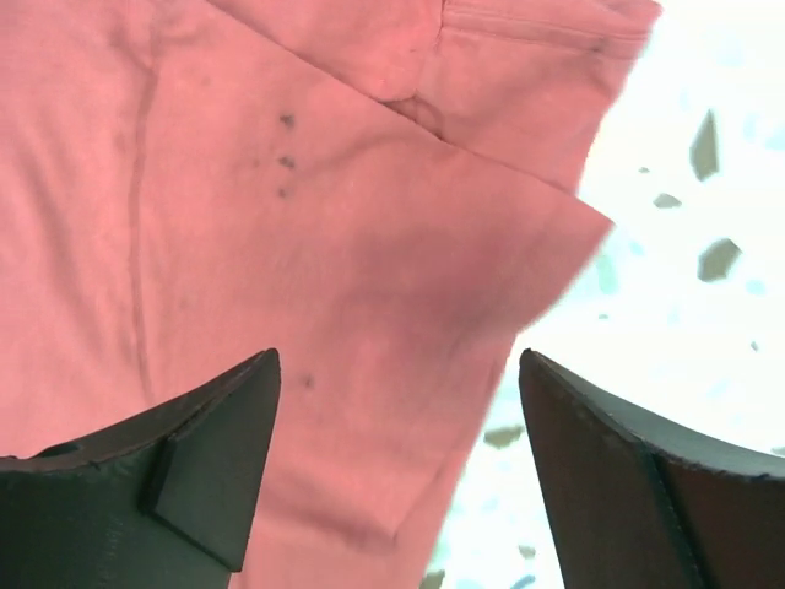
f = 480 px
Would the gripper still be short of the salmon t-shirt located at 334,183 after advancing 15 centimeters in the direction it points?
Nope
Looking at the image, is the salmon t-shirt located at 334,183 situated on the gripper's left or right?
Left
